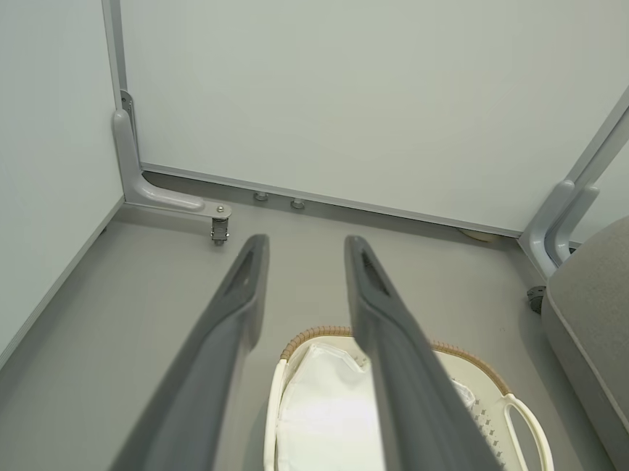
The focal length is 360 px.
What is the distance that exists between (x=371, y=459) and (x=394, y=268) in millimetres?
468

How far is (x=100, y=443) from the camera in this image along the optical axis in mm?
440

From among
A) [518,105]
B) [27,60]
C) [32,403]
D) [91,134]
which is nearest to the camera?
[27,60]

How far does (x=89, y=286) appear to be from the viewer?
0.640m

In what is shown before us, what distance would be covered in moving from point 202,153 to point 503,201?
72.8 centimetres

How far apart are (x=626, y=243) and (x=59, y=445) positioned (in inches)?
34.98

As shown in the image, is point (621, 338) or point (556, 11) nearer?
point (621, 338)

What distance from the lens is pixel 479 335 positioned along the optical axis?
0.729 metres

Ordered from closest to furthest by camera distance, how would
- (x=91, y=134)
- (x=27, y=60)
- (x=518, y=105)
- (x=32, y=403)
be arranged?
(x=27, y=60)
(x=32, y=403)
(x=91, y=134)
(x=518, y=105)

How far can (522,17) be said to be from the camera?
25.08 inches

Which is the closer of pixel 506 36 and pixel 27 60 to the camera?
pixel 27 60

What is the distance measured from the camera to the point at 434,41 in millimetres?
667

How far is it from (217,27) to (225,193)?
0.400 meters

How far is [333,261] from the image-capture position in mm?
823

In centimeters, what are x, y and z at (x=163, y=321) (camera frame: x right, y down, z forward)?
(-27.1, 15.5, 61.4)

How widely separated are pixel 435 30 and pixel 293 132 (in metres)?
0.329

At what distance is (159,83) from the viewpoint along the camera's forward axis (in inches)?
28.71

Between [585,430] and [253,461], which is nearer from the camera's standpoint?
[253,461]

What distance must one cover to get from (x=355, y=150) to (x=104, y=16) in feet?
1.716

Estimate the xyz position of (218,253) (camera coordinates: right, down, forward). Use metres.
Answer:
(-0.214, 0.039, 0.777)

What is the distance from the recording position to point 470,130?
76.9 cm

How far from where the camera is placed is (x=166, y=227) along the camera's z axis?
2.654 feet

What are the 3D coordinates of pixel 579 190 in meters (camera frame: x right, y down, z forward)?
(0.624, -0.105, 0.844)
